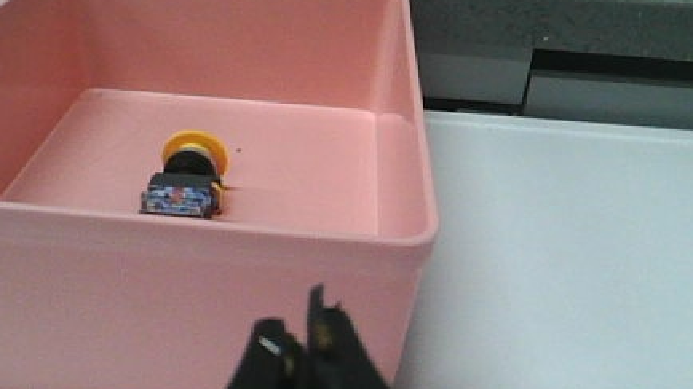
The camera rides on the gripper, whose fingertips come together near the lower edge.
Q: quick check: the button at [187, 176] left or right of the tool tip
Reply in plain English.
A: In the photo, the button at [187, 176] is found to the left of the gripper.
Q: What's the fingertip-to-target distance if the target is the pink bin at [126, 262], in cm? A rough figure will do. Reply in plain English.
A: Measured at the fingertips, my distance to the pink bin at [126, 262] is 18 centimetres.
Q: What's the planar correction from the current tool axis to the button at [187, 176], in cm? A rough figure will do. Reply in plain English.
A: Aligning the claw with the button at [187, 176] in the gripper's own frame takes 6 centimetres to the left and 9 centimetres down.
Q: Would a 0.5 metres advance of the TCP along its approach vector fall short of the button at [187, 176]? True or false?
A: False.
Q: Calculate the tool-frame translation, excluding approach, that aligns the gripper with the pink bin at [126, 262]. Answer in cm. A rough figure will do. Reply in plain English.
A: The sideways and vertical offset from the gripper's axis to the pink bin at [126, 262] is 6 centimetres to the left and 6 centimetres down.
